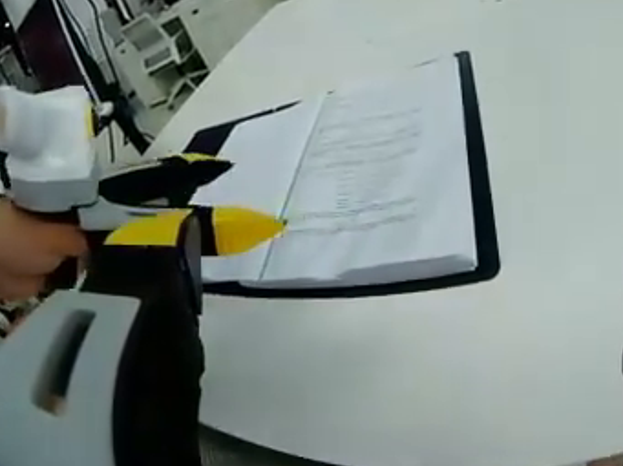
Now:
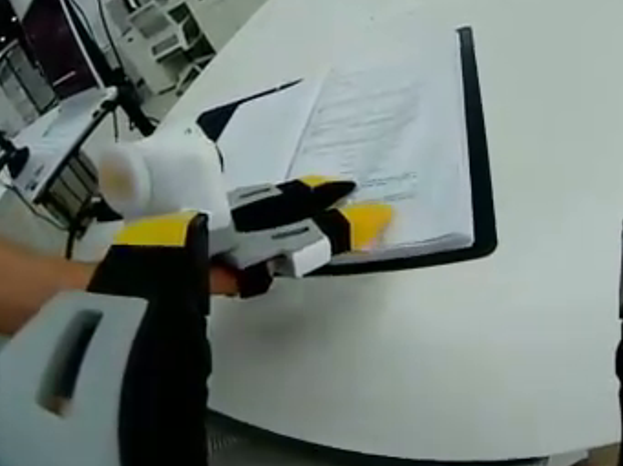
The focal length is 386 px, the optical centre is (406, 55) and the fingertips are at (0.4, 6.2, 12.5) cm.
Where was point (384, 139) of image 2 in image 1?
[384, 162]
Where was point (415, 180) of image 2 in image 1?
[416, 203]
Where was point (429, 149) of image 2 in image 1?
[429, 172]
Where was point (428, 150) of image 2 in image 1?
[428, 174]
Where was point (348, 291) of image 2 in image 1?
[352, 314]
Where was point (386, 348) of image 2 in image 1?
[391, 368]
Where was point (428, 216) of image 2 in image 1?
[430, 239]
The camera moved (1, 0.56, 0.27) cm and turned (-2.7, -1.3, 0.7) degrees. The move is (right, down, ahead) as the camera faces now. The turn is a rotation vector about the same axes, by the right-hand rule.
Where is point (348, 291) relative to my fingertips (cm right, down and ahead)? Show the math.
In image 1: (352, 314)
Lens distortion: large, but it mostly cancels out here
With the camera's turn undone = (352, 314) rotated by (2.7, 1.3, -0.7) degrees = (365, 288)
Parallax in x = 365 - 348 = 17 px
Pixels from centre = 365 - 406 = -41 px
Depth = (focal length * move right - pixels from centre * move ahead) / parallax = (386 * 1 - (-41) * 0.27) / 17 = (386 - (-11.07)) / 17 = 397.07 / 17 = 23.4 cm
Right of the camera: about -4.2 cm
Down from the camera: about 16.7 cm
From the fingertips = (right, down, depth) - fingertips = (-4.2, 16.7, 23.4) - (0.4, 6.2, 12.5) = (-4.6, 10.5, 10.9) cm
Is that point where the fingertips would close? no
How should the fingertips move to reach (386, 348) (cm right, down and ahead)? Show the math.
In image 1: (391, 368)
Lens distortion: too large to triangulate
Depth: about 19.1 cm
Right of the camera: about -1.3 cm
Down from the camera: about 18.4 cm
From the fingertips = (right, down, depth) - fingertips = (-1.3, 18.4, 19.1) - (0.4, 6.2, 12.5) = (-1.7, 12.2, 6.6) cm
Is that point where the fingertips would close? no
